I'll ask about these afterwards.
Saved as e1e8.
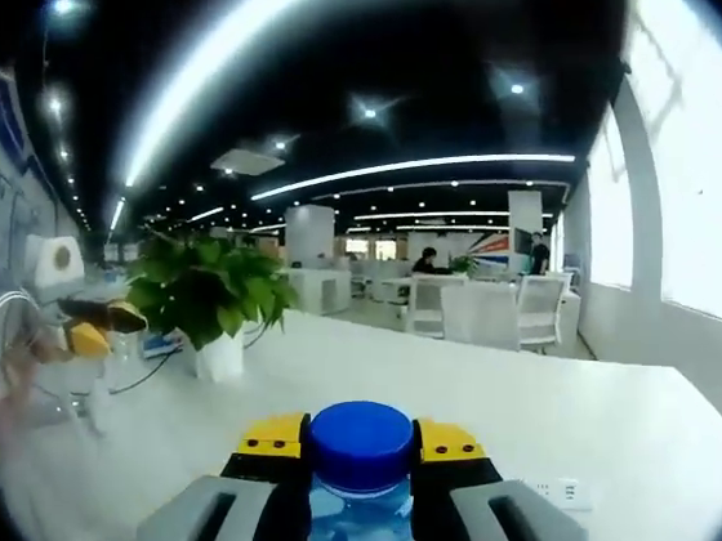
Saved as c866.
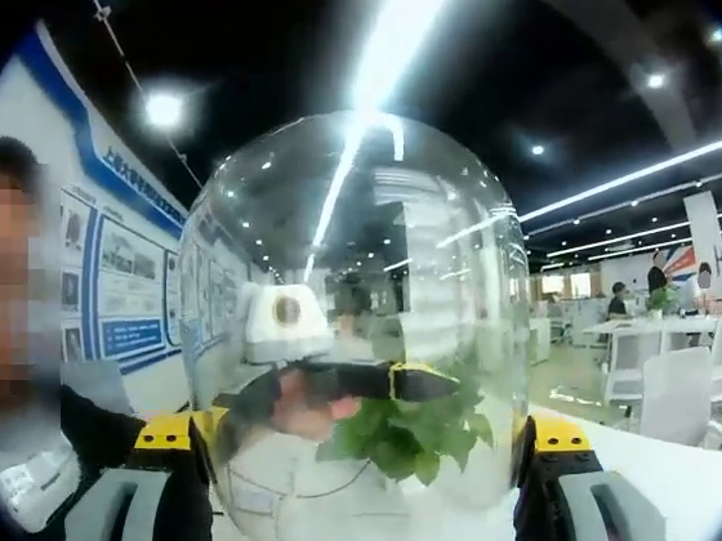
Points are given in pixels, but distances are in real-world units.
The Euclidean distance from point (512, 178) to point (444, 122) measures 136.6 centimeters.
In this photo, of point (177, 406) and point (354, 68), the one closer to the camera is point (354, 68).
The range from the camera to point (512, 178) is 293.7 centimeters.
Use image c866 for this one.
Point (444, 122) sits 220.3 centimeters from the camera.
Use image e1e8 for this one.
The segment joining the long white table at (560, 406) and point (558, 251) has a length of 543.5 centimeters.
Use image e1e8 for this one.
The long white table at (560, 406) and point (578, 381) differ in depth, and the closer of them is the long white table at (560, 406).
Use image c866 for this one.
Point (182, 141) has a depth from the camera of 219.1 centimeters.
